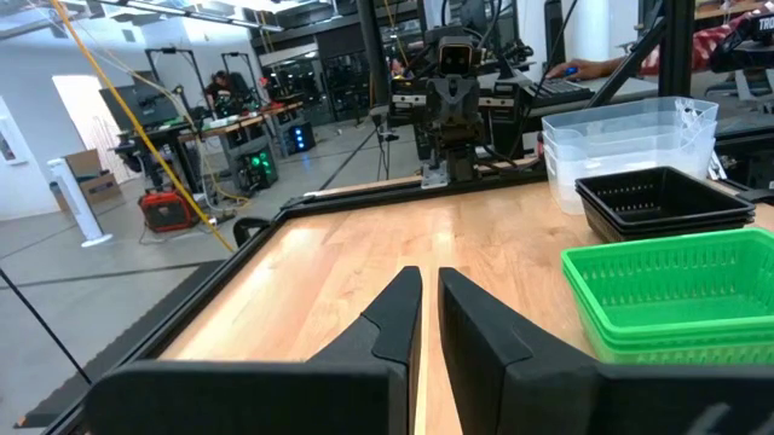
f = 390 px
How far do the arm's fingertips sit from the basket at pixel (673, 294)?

325 mm.

